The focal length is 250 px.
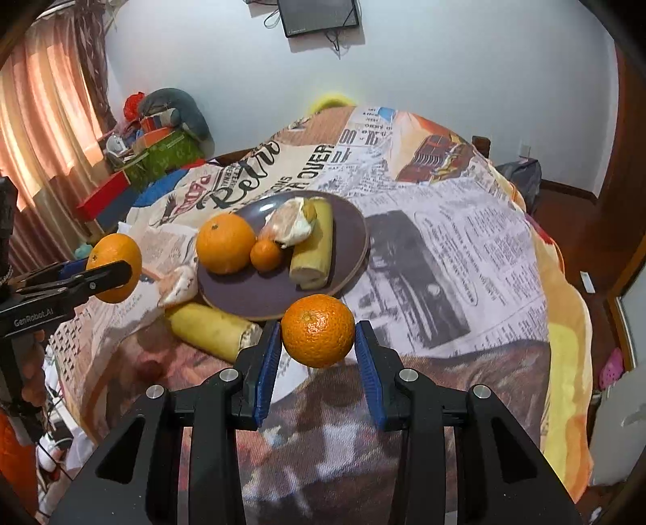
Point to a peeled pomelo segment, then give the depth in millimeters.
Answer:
[291,224], 218 millimeters

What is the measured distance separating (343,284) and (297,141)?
45.2cm

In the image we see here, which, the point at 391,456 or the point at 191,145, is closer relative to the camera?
the point at 391,456

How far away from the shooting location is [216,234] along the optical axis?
0.235 metres

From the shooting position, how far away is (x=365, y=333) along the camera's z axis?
0.102 meters

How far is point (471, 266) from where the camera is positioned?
221 millimetres

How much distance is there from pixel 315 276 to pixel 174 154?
1.617 metres

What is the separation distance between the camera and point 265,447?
13.4 cm

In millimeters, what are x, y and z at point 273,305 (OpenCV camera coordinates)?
(-38, 33, 223)

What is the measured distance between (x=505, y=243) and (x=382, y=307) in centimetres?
18.2

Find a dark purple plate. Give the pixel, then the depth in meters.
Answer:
(347, 234), 0.263 meters

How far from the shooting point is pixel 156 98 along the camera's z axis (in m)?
1.115

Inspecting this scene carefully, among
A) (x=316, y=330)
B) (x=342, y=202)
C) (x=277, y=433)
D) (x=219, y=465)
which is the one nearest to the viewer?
(x=219, y=465)

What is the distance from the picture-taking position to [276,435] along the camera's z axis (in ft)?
0.460

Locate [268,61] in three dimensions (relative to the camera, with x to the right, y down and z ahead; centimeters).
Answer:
(-27.4, -119.7, 105.9)

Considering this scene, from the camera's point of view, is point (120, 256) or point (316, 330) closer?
point (316, 330)

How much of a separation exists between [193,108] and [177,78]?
31.9 centimetres

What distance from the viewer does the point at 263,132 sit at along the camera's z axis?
143.2cm

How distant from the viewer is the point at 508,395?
134 millimetres

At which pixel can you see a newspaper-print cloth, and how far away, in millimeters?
[436, 225], 253 millimeters
